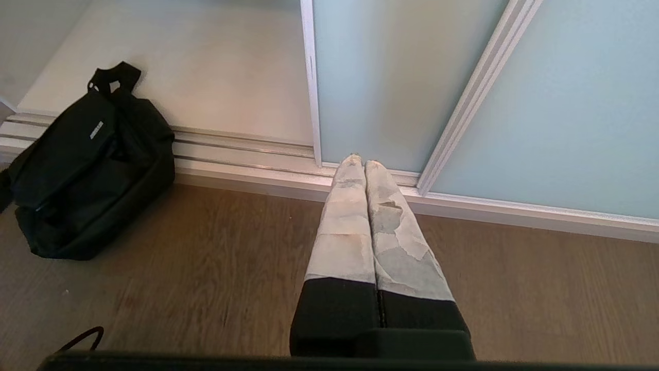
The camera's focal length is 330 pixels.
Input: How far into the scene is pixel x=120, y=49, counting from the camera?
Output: 85.8 centimeters
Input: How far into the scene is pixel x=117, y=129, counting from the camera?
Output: 68.1 centimeters
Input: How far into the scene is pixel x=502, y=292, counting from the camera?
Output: 69.7 centimeters
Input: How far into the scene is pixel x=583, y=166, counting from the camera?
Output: 53.7 centimeters
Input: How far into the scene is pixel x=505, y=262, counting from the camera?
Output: 72.5 centimeters
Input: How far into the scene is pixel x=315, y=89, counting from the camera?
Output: 50.1 centimeters
